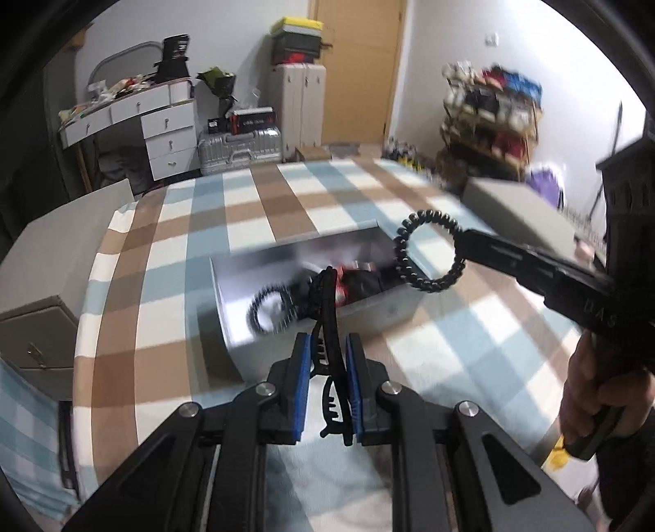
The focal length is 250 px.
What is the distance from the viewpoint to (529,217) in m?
0.396

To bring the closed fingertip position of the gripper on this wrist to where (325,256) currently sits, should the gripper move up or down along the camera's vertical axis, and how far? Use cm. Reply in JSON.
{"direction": "up", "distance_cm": 5.9}

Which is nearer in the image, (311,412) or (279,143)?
(311,412)

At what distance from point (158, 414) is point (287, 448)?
117mm

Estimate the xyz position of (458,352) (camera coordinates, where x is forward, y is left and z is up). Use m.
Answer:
(0.232, -0.137, -0.077)

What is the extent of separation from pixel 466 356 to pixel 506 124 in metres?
1.434

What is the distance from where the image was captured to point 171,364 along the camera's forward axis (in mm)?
196

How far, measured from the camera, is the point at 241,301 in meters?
0.254

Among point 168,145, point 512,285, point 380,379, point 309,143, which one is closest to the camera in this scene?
point 380,379

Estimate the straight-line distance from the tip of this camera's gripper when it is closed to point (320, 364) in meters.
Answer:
0.011

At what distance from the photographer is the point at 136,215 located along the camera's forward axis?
36.4 cm

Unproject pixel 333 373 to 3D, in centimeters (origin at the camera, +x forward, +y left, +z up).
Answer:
(11.4, -0.2, -4.5)

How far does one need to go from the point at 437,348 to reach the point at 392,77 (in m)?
2.516

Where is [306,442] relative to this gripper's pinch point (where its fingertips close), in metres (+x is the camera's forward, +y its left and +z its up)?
(0.035, 0.017, -0.092)

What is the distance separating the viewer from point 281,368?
0.097 m

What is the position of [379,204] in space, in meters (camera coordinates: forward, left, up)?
(0.434, -0.093, 0.135)

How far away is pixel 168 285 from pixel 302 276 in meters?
0.168

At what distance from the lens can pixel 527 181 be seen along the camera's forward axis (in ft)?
3.261

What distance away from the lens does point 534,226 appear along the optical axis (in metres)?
0.366

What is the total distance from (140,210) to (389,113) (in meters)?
2.416

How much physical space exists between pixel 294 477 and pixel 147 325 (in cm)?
21.3

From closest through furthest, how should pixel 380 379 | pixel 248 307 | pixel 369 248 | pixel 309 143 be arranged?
pixel 380 379
pixel 248 307
pixel 369 248
pixel 309 143

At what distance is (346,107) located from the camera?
185.8 centimetres

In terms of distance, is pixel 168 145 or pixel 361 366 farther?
pixel 168 145

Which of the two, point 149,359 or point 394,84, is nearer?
point 149,359

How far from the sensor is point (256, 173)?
0.499 metres

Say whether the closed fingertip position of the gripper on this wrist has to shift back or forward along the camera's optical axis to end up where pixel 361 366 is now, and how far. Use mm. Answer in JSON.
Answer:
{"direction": "back", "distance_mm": 38}
